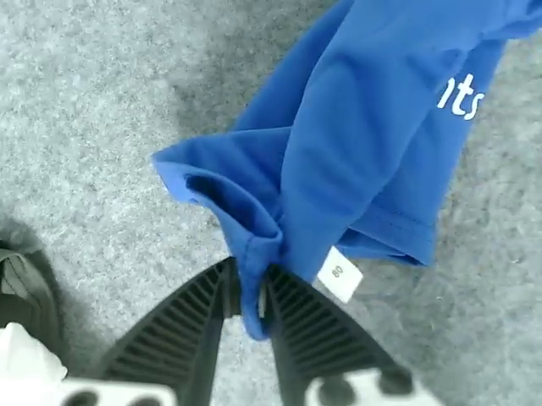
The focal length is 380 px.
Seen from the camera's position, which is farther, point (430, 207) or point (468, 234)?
point (468, 234)

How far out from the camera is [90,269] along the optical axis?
231 millimetres

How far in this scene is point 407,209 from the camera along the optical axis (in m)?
0.18

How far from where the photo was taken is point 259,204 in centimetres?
14.0

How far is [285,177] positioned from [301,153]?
11 millimetres

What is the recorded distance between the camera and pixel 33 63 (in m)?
0.20

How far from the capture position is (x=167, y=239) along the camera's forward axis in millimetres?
224

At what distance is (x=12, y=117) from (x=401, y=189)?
210mm

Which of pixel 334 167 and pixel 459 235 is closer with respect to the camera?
pixel 334 167

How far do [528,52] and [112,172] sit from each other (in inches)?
8.85

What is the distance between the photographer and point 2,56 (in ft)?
0.66

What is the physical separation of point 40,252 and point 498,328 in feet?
0.91

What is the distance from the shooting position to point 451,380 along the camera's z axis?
0.784 feet

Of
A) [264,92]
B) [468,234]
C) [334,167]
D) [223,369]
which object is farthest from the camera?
[223,369]

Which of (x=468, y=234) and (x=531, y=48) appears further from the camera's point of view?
(x=468, y=234)

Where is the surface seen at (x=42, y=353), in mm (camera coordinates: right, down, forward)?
(-124, 82, 210)

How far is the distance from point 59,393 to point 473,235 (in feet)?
0.69

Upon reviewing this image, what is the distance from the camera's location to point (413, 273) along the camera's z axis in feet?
0.73

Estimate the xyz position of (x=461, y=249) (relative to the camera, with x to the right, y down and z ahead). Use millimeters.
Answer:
(108, 26, 217)

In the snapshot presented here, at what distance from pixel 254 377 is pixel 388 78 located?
0.20 meters

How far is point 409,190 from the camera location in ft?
0.61

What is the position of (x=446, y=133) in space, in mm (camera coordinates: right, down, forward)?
(84, -34, 182)

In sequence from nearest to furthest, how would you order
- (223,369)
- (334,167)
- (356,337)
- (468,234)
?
(356,337)
(334,167)
(468,234)
(223,369)
